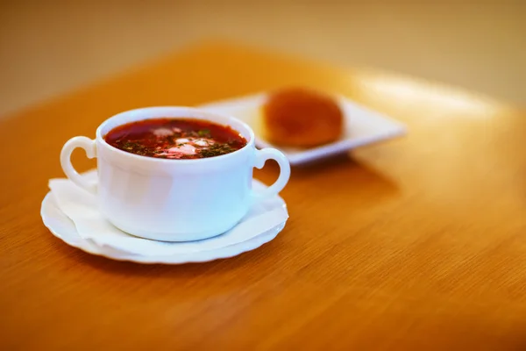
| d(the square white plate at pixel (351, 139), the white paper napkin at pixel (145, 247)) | 30cm. |
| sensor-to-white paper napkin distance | 65cm. |
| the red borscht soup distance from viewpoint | 70cm. |
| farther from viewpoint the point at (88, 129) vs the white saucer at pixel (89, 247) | The point at (88, 129). |
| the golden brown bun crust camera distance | 86cm. |
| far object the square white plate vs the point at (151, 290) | The square white plate. |
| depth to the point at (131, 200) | 66cm. |
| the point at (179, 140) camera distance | 69cm. |
